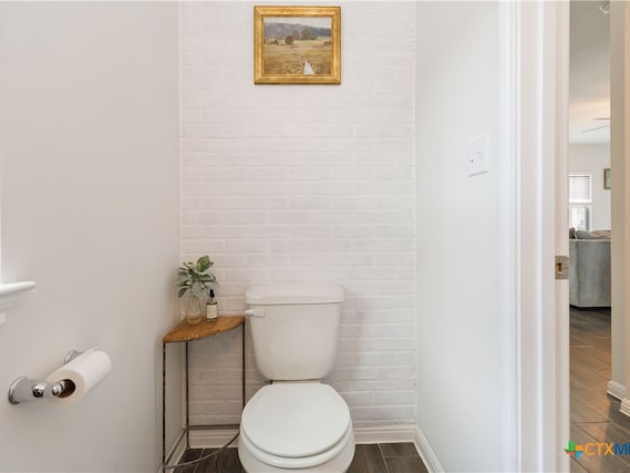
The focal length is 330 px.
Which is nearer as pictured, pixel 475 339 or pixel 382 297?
pixel 475 339

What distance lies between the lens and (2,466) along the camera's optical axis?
617 mm

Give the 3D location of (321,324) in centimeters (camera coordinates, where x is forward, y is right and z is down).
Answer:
(142, 3, 37)

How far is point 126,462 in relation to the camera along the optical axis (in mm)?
1055

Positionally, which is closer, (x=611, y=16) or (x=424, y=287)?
(x=424, y=287)

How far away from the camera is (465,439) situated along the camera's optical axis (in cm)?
114

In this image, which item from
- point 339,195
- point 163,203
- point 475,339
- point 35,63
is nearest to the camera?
point 35,63

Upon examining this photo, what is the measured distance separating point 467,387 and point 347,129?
3.83 ft

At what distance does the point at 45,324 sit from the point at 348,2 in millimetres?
1735

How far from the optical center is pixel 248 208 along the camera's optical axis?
5.14 feet

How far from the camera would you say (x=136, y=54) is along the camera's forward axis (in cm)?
113

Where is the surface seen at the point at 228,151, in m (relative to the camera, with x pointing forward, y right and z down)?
(1.55, -0.41, -0.40)

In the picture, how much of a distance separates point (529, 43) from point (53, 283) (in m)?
1.30

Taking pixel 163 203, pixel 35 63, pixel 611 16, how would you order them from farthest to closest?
pixel 611 16
pixel 163 203
pixel 35 63

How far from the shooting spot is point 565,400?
0.89 meters

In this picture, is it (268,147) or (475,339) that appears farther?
(268,147)

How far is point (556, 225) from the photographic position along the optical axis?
875 millimetres

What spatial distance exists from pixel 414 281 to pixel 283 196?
0.75 metres

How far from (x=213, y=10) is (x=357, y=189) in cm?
107

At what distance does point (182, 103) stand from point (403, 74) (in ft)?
3.46

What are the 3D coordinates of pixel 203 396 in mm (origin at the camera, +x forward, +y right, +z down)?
(1572, -536, 762)

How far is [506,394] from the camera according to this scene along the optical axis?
3.00 feet

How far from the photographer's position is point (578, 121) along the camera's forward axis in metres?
5.20
